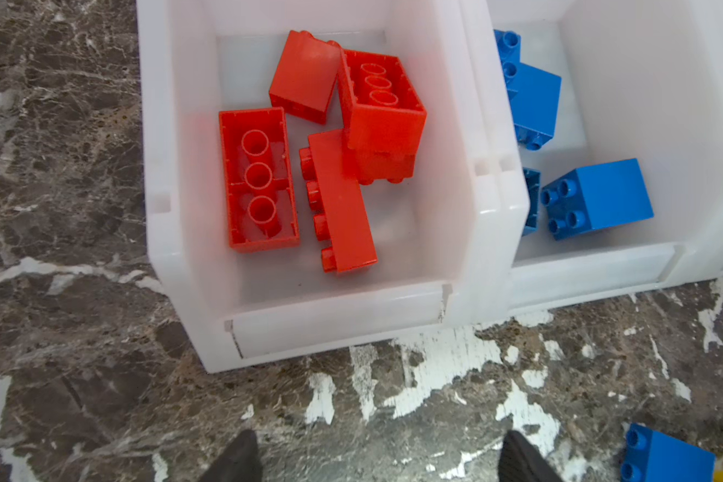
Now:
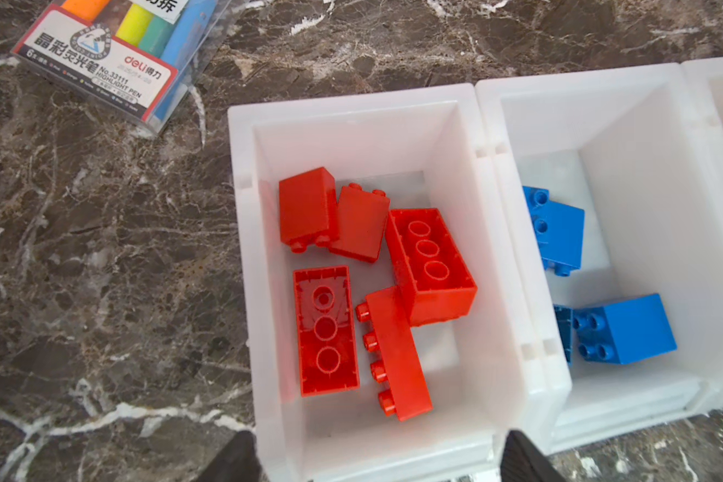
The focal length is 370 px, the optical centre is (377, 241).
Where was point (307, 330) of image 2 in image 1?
[236, 178]
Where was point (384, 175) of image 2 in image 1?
[341, 32]
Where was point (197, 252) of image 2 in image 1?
[121, 100]
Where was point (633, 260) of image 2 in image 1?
[611, 132]
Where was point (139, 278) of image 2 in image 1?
[50, 124]
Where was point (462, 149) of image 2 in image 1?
out of view
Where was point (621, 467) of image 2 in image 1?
[587, 352]
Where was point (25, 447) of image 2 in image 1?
out of view
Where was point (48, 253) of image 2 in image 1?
out of view
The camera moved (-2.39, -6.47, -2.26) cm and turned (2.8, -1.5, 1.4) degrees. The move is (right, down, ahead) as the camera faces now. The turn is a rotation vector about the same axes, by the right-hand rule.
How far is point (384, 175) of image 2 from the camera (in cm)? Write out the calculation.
Match in image 1: (341, 32)
Lens distortion: small, but non-square pixels can throw off triangulation
Depth: about 24.9 cm
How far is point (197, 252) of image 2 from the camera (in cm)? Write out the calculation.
Match in image 1: (121, 100)
Lens distortion: small, but non-square pixels can throw off triangulation
Depth: about 23.0 cm
